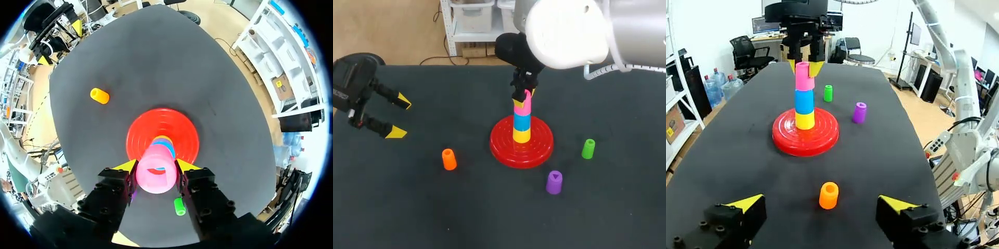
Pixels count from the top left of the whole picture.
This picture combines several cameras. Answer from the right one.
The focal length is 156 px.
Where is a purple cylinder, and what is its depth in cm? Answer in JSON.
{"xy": [859, 112], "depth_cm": 42.2}
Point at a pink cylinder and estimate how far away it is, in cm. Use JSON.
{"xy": [802, 76], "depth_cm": 28.8}
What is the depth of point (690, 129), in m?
1.196
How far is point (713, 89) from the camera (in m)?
1.591
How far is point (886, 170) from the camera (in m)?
0.325
